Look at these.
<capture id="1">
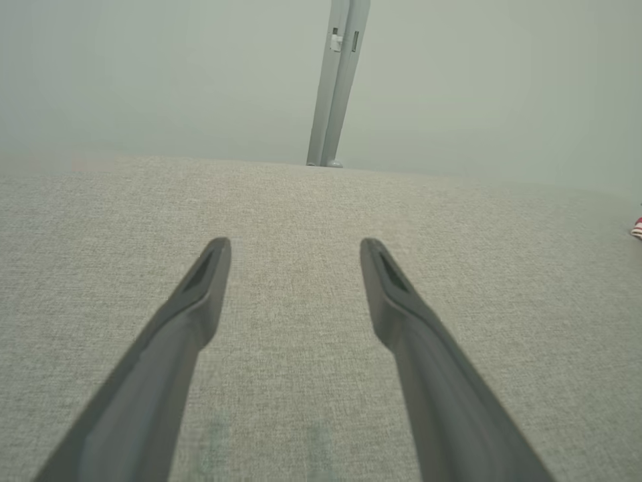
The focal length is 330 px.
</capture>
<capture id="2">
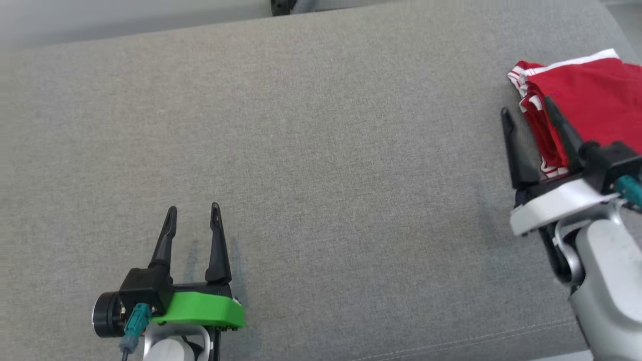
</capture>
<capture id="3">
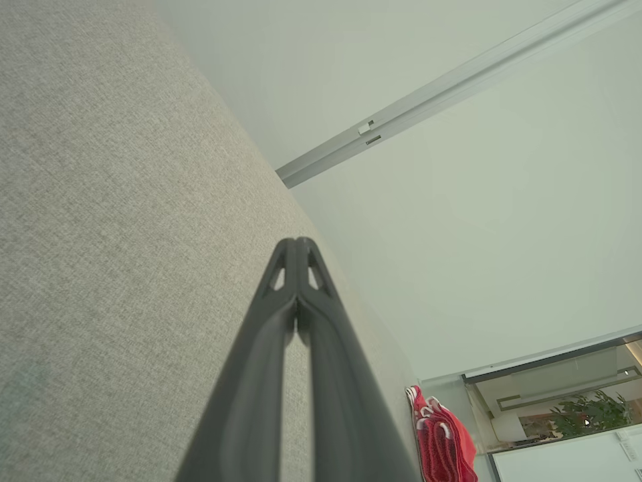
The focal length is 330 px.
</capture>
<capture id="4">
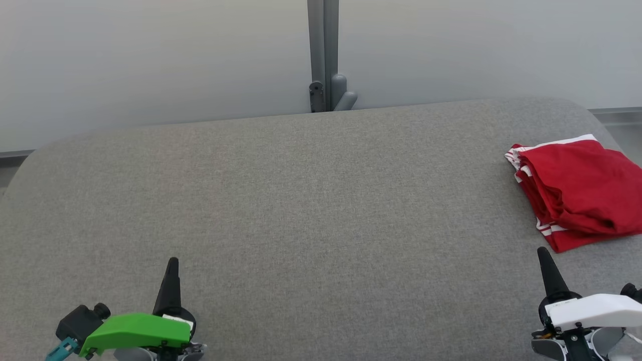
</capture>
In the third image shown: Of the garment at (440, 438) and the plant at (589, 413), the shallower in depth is the garment.
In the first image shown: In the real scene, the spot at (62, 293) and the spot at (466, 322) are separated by 26 centimetres, point to point.
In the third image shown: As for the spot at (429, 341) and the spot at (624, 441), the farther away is the spot at (624, 441).
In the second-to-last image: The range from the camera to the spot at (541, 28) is 61 centimetres.
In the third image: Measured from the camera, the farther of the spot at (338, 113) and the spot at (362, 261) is the spot at (362, 261).
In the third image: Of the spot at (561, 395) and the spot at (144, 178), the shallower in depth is the spot at (144, 178).
